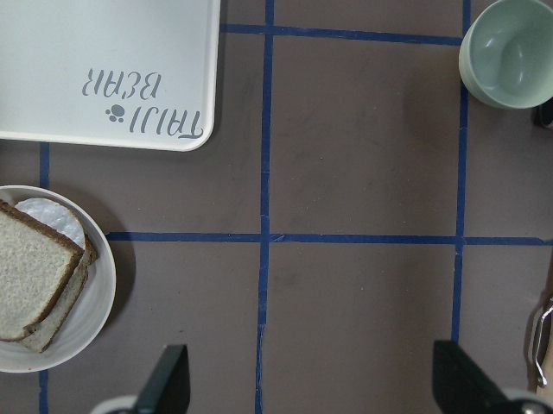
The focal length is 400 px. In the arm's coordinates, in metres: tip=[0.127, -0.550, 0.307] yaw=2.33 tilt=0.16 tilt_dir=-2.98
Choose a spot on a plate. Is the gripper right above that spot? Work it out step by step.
Plate: at (89, 314)
Spot straight below the gripper: (265, 262)
Gap right in the picture: about -0.197 m
Gap up in the picture: about -0.051 m
Picture right, in the arm's axes = (cos(yaw), sin(yaw)) = (cos(2.33), sin(2.33)) = (-0.688, 0.725)
Picture up, in the arm's axes = (-sin(yaw), cos(yaw)) = (-0.725, -0.688)
Move = gap right * picture right + gap up * picture up = -0.197 * (-0.688, 0.725) + (-0.051) * (-0.725, -0.688) = (0.173, -0.108) m
Goal = tip + move = (0.127, -0.550) + (0.173, -0.108) = (0.300, -0.658) m
Length of the move = sqrt(0.173^2 + (-0.108)^2) = 0.204 m
Lined up (within 0.02 m)? 0.204 >= 0.02, so no
